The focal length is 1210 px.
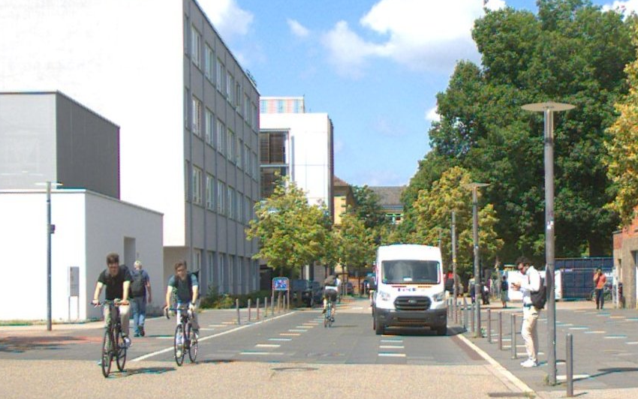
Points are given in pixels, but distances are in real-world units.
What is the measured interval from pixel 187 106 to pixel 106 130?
11.3m

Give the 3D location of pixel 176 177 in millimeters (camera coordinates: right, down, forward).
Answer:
(-7260, -1064, 62621)

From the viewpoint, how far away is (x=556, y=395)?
15.2 meters

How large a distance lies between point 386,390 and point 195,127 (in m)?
52.2

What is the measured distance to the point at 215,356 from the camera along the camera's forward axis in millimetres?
22329

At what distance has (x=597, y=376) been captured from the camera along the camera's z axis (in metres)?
17.6

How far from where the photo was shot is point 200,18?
6838 centimetres

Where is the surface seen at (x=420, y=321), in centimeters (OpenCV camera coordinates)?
(276, 316, 3281)

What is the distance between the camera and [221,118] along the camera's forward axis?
77.0 m

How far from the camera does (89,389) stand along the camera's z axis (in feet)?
52.4

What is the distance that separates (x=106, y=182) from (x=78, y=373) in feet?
116

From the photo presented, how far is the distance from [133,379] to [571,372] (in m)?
6.64

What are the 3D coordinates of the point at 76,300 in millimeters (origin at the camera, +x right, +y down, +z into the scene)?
(-8565, 3398, 43228)

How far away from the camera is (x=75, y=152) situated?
48.1 meters

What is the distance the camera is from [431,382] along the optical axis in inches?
675

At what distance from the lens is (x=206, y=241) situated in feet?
226

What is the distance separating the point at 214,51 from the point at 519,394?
60.4 metres
